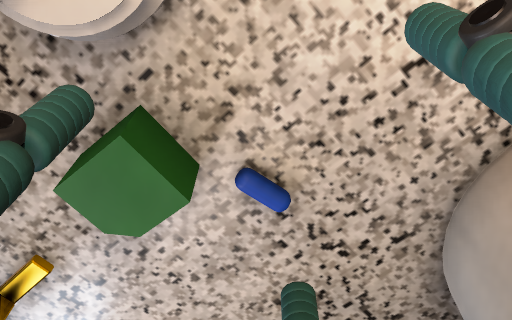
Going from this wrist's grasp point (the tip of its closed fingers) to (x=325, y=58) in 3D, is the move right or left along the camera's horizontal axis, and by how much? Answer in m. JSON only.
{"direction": "right", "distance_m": 0.034}

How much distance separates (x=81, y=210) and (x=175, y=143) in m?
0.063

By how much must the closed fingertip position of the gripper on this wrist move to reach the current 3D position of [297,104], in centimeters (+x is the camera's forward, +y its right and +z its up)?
(7.9, 2.0, 3.0)

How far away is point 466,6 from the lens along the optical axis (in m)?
0.219

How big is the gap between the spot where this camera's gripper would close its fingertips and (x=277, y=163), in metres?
0.098

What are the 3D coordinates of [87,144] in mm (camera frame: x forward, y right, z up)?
(261, -100, 9)

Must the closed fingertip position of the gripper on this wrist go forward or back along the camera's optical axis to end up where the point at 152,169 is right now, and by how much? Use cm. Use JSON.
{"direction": "forward", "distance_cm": 5.5}

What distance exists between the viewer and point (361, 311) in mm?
325

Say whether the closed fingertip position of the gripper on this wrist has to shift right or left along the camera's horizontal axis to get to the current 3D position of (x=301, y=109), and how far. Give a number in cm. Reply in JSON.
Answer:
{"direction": "right", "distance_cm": 2.3}

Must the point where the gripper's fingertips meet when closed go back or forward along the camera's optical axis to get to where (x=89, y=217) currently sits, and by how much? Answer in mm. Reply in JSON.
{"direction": "forward", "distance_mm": 70}

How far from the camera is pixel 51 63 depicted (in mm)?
237

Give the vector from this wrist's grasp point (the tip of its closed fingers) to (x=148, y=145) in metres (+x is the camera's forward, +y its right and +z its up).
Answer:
(0.062, -0.060, 0.006)

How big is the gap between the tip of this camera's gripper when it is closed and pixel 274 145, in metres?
0.092

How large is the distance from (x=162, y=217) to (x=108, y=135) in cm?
5.5

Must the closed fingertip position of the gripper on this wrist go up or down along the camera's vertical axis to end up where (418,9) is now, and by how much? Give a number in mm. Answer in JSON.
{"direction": "up", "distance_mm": 46}

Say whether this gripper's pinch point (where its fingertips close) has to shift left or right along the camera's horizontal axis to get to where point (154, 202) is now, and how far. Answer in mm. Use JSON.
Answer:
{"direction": "left", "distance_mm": 57}

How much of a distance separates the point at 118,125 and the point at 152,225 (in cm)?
5.9

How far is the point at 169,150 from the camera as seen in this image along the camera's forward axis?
24.5cm

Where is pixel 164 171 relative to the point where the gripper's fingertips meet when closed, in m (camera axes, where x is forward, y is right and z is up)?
(0.061, -0.051, -0.007)

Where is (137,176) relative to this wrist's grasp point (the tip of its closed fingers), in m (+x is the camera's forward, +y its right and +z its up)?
(0.057, -0.064, -0.010)
